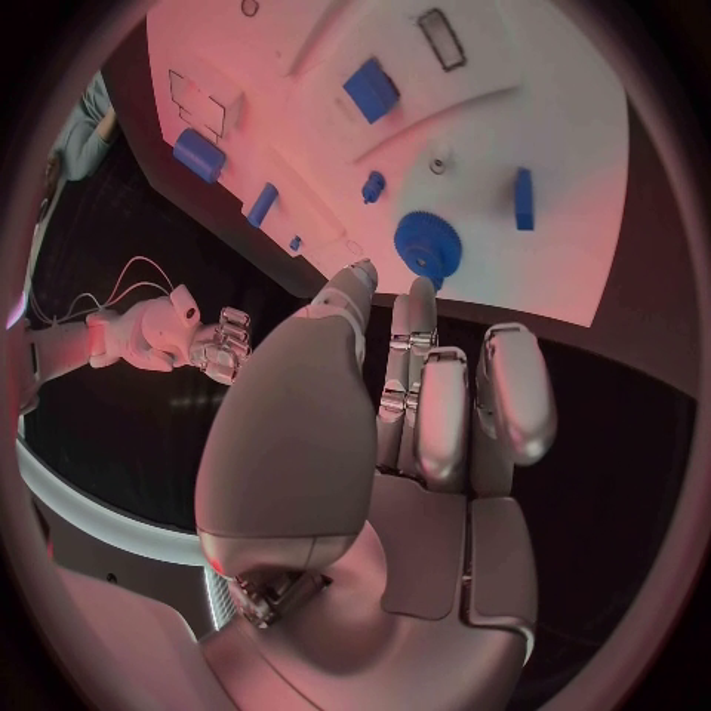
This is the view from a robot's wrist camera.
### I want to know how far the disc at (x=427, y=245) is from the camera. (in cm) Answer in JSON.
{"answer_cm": 15.6}

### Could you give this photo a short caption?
Robot hand reaching toward blue parts

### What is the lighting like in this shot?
Dim, with a pinkish-red tint

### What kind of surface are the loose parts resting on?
They are on a pale, smooth tabletop with some outlined shapes on it.

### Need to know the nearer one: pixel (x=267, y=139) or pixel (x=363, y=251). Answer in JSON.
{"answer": "pixel (x=267, y=139)"}

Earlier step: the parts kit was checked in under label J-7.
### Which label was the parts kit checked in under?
J-7

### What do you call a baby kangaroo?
A joey

